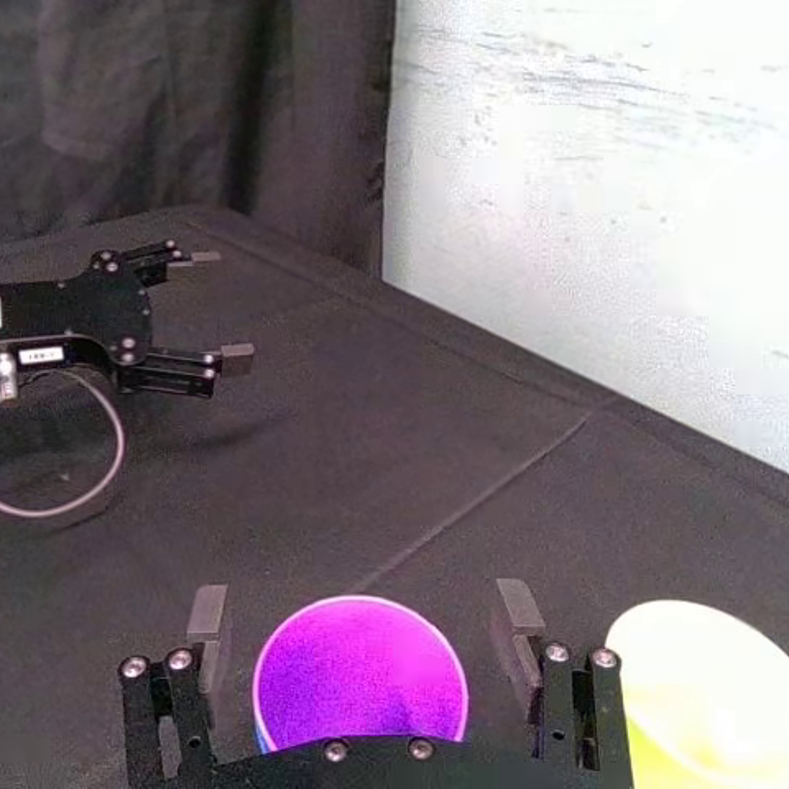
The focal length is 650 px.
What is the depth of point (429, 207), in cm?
91.9
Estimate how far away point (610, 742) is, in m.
0.135
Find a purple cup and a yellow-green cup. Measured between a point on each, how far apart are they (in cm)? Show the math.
Purple cup: pixel (362, 674), depth ≈ 23.4 cm
Yellow-green cup: pixel (717, 699), depth ≈ 23.3 cm
Difference in the image plane ≈ 12.9 cm
Depth difference = 23.4 - 23.3 = 0.1 cm
Distance = √(difference in the image plane² + depth difference²) = √(12.9² + 0.1²) = 12.9 cm
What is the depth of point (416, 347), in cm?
53.7
